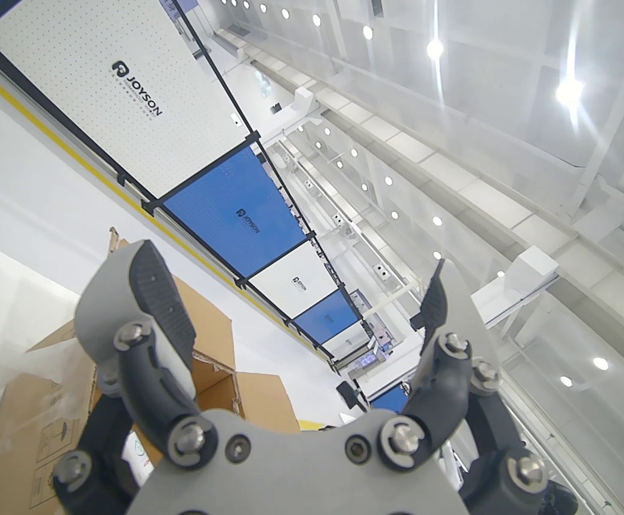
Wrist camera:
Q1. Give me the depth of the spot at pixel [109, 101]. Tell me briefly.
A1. The distance from the camera to the spot at pixel [109, 101] is 1808 millimetres.

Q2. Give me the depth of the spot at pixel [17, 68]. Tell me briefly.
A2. The distance from the camera to the spot at pixel [17, 68] is 1486 millimetres.

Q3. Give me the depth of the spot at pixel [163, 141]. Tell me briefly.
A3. The distance from the camera to the spot at pixel [163, 141] is 2141 millimetres.

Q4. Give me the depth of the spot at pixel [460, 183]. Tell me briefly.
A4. The distance from the camera to the spot at pixel [460, 183] is 6055 millimetres.

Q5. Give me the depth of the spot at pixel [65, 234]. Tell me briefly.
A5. The distance from the camera to the spot at pixel [65, 234] is 1382 millimetres.

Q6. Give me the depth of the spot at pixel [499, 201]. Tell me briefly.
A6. The distance from the camera to the spot at pixel [499, 201] is 5818 millimetres.

